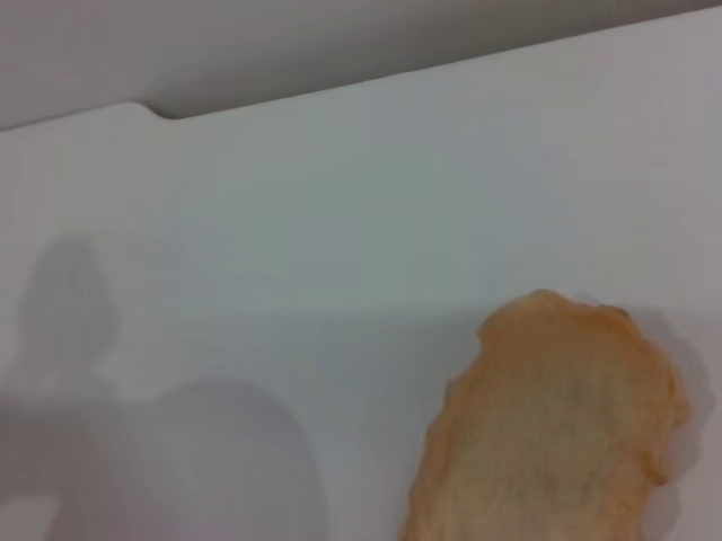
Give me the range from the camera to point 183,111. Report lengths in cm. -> That's 44.0 cm.
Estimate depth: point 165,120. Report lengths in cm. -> I'd say 42.5 cm.
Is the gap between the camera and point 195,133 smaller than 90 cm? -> Yes
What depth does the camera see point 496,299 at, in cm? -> The camera is 26.0 cm from point 496,299.
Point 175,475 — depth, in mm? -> 297 mm.
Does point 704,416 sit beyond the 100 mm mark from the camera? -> Yes
